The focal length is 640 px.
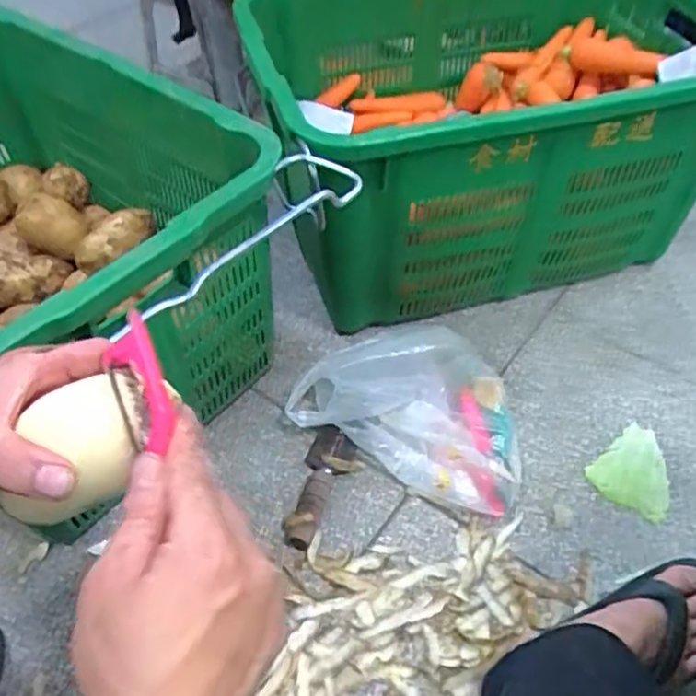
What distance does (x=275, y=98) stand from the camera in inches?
30.98

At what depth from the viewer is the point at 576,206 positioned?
0.90m

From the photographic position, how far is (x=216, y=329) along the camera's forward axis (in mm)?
808

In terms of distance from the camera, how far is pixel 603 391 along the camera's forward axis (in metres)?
0.93

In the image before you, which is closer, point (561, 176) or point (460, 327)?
point (561, 176)

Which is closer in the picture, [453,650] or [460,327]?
[453,650]

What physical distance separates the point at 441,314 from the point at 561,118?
353 mm

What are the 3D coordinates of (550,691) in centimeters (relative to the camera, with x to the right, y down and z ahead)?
(16.4, 28.0, 52.3)

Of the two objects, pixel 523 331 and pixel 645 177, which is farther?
pixel 523 331

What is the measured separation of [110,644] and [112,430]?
0.350ft

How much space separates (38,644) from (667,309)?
3.261ft

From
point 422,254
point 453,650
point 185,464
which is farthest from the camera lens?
point 422,254

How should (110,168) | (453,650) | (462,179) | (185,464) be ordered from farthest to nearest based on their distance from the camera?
(110,168) → (462,179) → (453,650) → (185,464)

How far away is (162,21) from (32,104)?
54.4 cm

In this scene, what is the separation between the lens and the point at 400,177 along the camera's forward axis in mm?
793

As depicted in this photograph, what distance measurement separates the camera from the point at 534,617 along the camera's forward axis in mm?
713

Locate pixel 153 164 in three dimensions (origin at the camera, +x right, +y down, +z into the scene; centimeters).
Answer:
(-27.5, -25.9, 90.7)

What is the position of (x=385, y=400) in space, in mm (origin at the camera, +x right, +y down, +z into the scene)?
(51, 72, 877)

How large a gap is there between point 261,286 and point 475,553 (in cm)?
41.8

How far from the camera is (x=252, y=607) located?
0.28 m

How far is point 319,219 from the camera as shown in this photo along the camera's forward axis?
784mm

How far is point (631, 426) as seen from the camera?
883 millimetres

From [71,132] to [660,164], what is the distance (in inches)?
34.53
